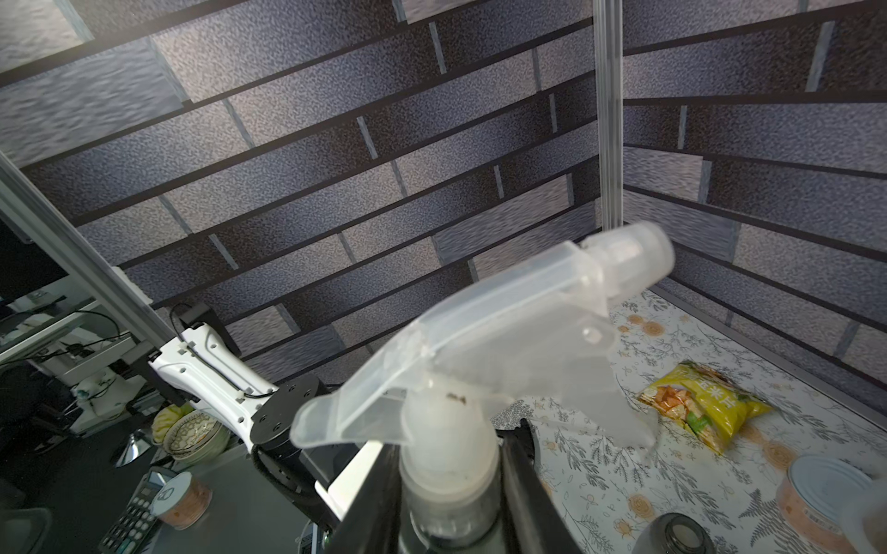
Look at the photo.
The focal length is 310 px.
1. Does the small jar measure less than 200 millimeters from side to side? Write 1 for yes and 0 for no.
1
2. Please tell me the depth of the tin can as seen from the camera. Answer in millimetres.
345 millimeters
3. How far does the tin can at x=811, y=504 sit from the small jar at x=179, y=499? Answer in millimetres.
970 millimeters
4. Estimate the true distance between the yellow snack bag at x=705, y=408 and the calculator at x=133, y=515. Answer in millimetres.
1101 millimeters
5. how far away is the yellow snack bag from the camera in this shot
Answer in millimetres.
474 millimeters
